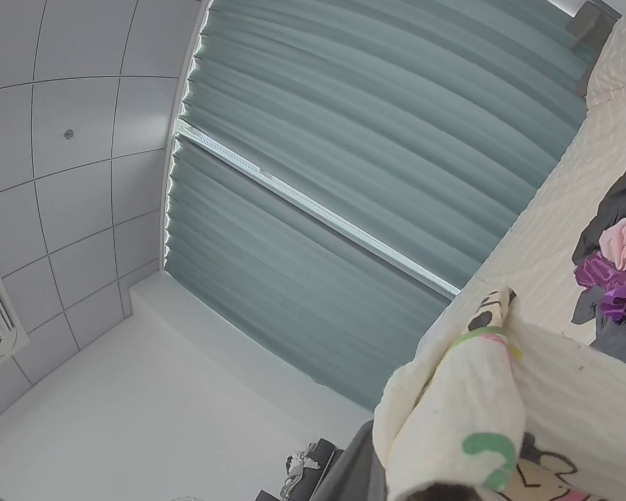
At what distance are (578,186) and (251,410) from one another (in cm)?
293.6

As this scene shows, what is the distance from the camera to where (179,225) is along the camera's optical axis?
2.807 meters

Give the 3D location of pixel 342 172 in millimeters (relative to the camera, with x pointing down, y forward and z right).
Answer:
(-492, 1826, 176)

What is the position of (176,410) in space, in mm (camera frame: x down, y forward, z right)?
(1412, 2414, -1316)

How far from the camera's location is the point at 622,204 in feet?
1.004

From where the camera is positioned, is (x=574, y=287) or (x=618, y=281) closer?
(x=618, y=281)

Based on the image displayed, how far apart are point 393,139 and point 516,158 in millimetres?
713

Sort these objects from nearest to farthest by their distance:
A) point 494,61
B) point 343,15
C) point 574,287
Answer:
1. point 574,287
2. point 494,61
3. point 343,15

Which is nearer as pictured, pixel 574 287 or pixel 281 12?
pixel 574 287

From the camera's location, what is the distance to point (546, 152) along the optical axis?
1.191m

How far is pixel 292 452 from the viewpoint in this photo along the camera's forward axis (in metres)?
2.343

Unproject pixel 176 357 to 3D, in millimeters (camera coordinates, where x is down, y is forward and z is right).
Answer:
(1046, 2828, -1430)

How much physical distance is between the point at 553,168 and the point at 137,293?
3653mm

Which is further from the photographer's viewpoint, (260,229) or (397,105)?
(260,229)

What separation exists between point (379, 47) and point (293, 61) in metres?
0.561

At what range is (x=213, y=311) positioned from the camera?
118.19 inches

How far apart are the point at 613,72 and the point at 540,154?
73.0cm

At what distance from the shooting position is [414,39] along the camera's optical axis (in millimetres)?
1338

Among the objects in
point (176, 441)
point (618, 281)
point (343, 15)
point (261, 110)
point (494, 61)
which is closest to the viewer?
point (618, 281)

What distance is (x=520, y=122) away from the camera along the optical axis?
1217 mm

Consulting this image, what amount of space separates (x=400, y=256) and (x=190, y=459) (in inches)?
94.79

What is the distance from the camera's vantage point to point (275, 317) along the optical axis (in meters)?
2.599

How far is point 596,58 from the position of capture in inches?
34.30
